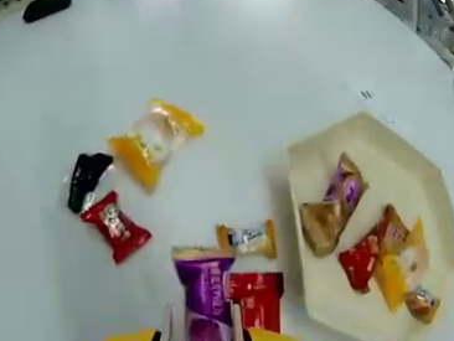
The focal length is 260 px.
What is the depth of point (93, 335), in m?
0.149
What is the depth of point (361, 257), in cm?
16.5
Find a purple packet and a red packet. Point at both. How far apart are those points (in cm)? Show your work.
Purple packet: at (202, 267), depth ≈ 15.8 cm
Red packet: at (125, 237), depth ≈ 16.9 cm
Offset in the image plane ≈ 5.4 cm
Depth offset = 16.9 − 15.8 = 1.1 cm
Distance = √(offset in the image plane² + depth offset²) = √(5.4² + 1.1²) = 5.5 cm
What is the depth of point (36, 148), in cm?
20.2
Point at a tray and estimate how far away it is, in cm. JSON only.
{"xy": [403, 180], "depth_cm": 21.2}
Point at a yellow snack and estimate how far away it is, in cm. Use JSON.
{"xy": [144, 150], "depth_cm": 18.4}
